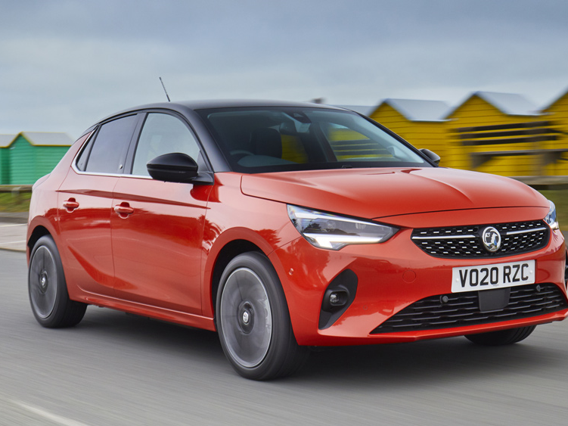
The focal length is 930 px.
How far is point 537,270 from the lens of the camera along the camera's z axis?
189 inches

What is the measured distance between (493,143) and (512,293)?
17175 millimetres

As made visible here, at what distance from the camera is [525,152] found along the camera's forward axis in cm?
1920

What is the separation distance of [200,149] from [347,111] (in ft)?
4.69

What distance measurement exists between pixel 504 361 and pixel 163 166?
222 centimetres

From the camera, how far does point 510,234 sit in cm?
470

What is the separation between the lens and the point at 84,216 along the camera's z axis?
21.2ft

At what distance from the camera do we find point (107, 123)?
22.5ft

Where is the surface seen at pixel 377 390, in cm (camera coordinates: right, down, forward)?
(46, 89, 463)

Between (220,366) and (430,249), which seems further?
(220,366)

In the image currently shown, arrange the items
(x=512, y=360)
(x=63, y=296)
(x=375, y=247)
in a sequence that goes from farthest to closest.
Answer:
(x=63, y=296) > (x=512, y=360) > (x=375, y=247)

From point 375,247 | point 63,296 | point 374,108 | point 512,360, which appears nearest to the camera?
point 375,247

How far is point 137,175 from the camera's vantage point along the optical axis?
5962 millimetres

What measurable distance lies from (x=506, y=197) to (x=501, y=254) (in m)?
0.38

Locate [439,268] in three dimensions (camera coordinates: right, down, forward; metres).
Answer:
(0.74, 0.26, 4.46)

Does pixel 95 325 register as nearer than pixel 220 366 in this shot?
No

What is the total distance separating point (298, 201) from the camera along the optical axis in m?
4.64

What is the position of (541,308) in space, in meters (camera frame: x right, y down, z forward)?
(1.36, 0.50, 4.91)

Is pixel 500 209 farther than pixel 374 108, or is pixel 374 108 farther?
pixel 374 108

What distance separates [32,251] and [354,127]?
2846mm

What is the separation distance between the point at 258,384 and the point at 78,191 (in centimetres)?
243

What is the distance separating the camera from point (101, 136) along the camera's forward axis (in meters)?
6.81

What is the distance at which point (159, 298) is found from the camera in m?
5.63
